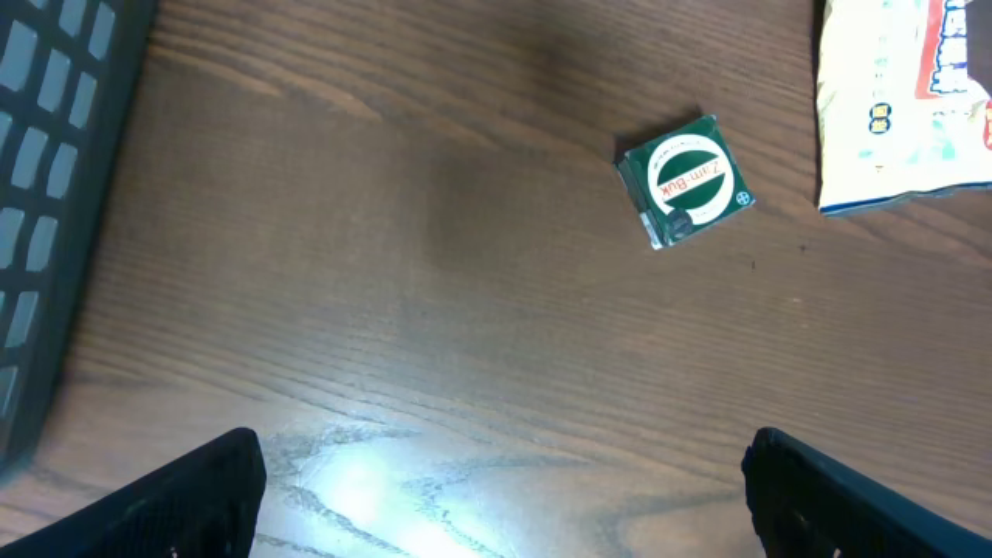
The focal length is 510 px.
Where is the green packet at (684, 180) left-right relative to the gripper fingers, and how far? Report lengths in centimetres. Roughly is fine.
My estimate is 11 cm to the right.
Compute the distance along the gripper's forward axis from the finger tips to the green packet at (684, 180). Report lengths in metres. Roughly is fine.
Around 0.23 m forward.
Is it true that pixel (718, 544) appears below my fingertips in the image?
Yes.
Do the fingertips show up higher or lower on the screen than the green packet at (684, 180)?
In the picture, the fingertips appear lower than the green packet at (684, 180).
